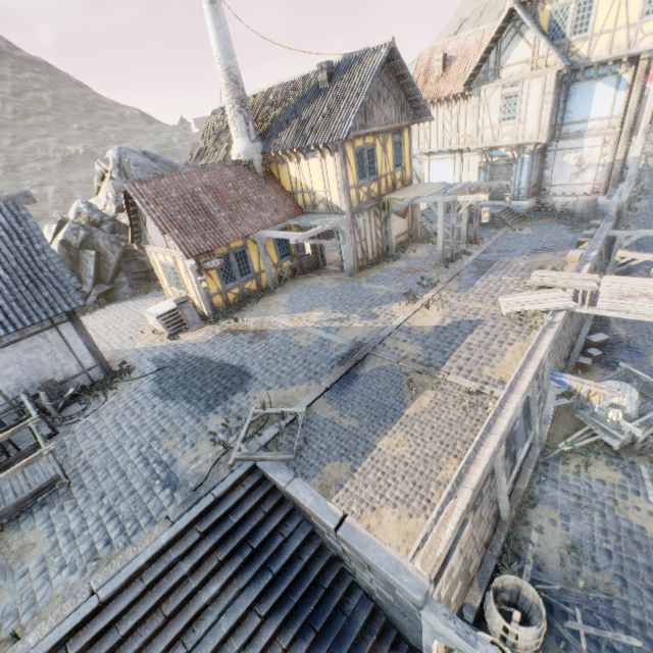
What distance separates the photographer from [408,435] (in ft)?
24.4

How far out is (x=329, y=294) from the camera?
48.1ft

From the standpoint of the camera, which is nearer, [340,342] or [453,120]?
[340,342]

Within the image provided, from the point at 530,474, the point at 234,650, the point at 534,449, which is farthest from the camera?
the point at 534,449

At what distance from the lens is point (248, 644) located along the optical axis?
584cm

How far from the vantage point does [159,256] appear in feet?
48.4

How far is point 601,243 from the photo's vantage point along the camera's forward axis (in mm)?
14383

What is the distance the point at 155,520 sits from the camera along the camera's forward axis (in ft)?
21.7

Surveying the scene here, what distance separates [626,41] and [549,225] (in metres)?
7.76

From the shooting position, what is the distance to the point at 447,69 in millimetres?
20375

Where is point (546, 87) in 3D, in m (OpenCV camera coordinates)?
(10.76, -11.71, 15.98)

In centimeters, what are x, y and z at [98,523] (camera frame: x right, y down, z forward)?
(-472, 409, 676)

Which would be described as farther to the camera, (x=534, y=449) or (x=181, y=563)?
(x=534, y=449)

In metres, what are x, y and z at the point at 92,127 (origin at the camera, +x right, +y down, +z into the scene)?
(-54.91, -46.77, 76.56)

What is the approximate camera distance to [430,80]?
21094 mm

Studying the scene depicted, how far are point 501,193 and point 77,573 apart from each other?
23.9 meters

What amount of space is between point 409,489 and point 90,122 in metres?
107

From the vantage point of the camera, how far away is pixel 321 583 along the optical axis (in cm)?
662

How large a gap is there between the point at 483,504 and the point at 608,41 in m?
20.1

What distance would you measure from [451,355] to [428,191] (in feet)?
30.2

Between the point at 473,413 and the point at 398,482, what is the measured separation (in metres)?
2.55

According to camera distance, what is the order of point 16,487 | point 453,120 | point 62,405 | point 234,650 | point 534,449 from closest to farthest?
point 234,650 < point 16,487 < point 534,449 < point 62,405 < point 453,120

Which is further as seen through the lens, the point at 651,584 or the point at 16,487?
the point at 16,487
